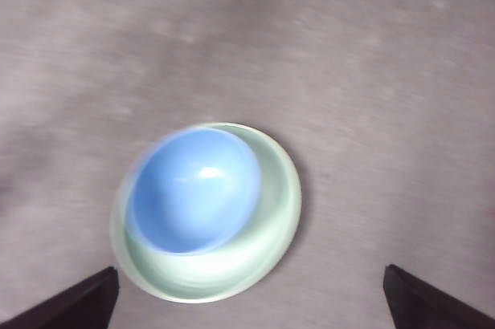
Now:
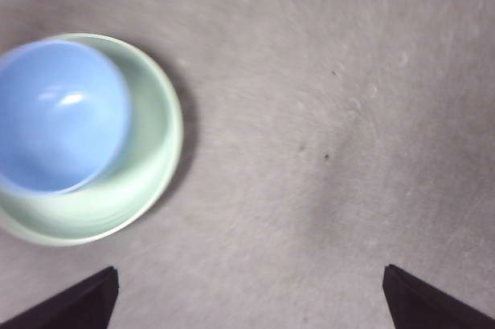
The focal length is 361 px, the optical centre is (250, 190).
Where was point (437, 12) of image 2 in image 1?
[411, 52]
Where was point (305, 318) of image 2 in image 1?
[310, 319]
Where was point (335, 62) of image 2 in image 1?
[326, 99]
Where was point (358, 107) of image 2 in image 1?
[349, 132]
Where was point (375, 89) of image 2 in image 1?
[362, 116]
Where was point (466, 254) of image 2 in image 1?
[463, 251]
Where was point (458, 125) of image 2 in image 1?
[441, 138]
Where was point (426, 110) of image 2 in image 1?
[409, 128]
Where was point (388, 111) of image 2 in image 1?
[375, 133]
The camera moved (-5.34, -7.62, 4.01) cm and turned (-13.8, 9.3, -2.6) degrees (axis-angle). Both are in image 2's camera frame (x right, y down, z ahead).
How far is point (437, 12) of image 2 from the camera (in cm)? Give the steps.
Same point in image 1: (411, 52)
Lens distortion: small
Without the rotation = (411, 52) rotated by (13.8, -9.3, 2.6) degrees = (369, -40)
Parallax in x = 369 - 437 = -68 px
Pixels from centre = 369 - 250 = 119 px
Depth = (focal length * move right - pixels from centre * move ahead) / parallax = (361 * (-5.34) - 119 * 4.01) / (-68) = (-1927.74 - 477.19) / (-68) = -2404.93 / (-68) = 35.4 cm
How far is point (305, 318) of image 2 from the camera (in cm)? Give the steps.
Same point in image 1: (310, 319)
Lens distortion: small
Without the rotation = (310, 319) rotated by (13.8, -9.3, 2.6) degrees = (245, 227)
Parallax in y = 227 - 318 = -91 px
Pixels from centre = 227 - 190 = 37 px
Depth = (focal length * move down - pixels from centre * move ahead) / parallax = (361 * (-7.62) - 37 * 4.01) / (-91) = (-2750.82 - 148.37) / (-91) = -2899.19 / (-91) = 31.9 cm
